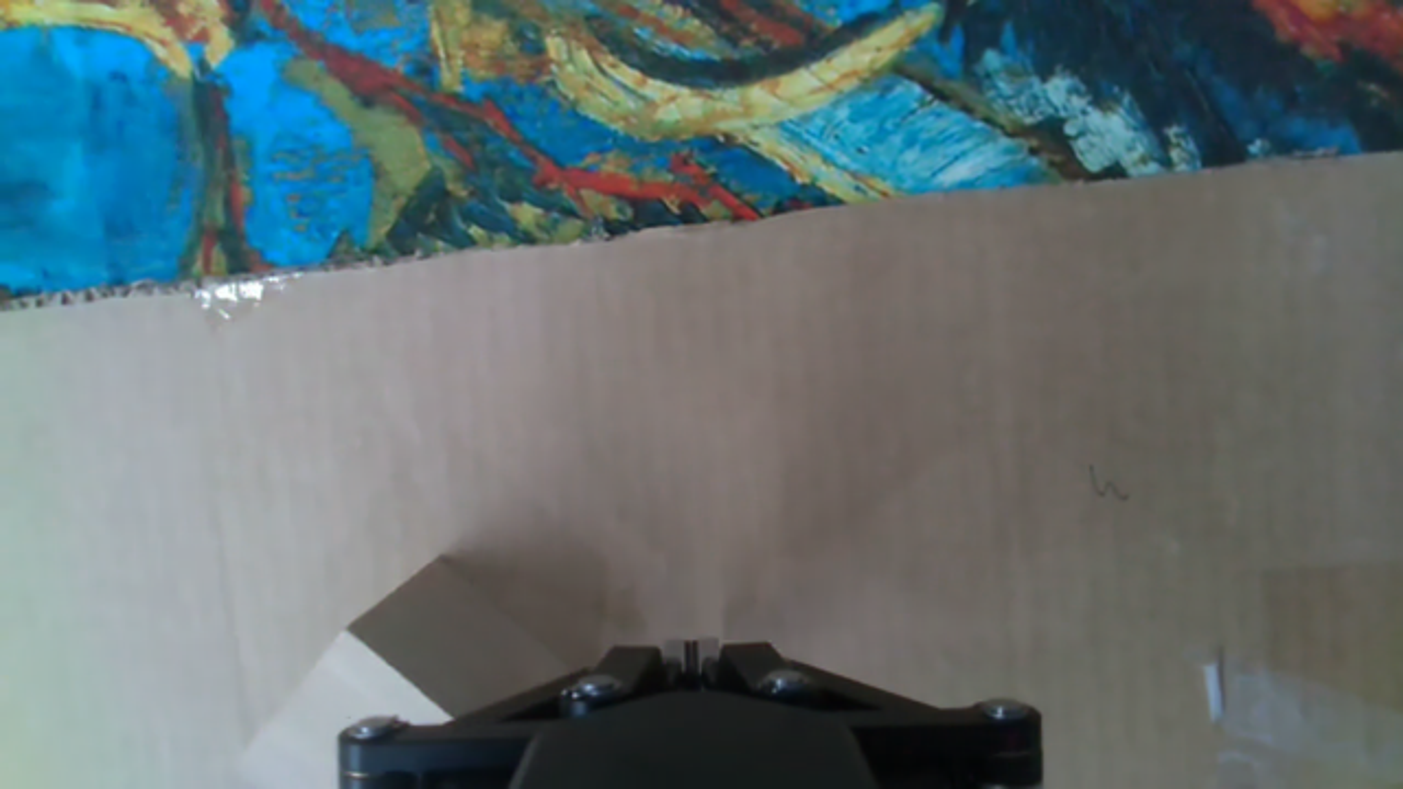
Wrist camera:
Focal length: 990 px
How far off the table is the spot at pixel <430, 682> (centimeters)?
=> Around 5.5 cm.
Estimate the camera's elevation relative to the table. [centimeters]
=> Around 26.9 cm.
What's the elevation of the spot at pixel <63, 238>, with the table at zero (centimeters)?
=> Around 0.0 cm.
